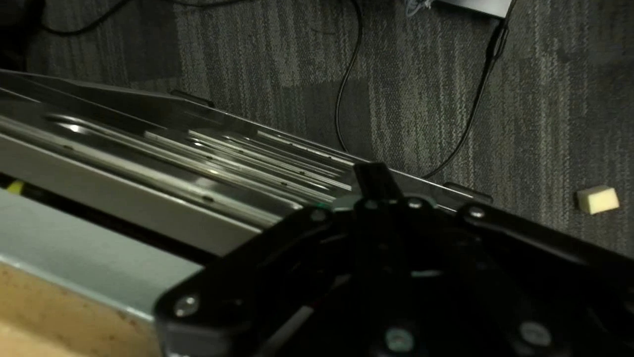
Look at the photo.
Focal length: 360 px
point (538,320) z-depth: 2.7 inches
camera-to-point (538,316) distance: 2.7 inches
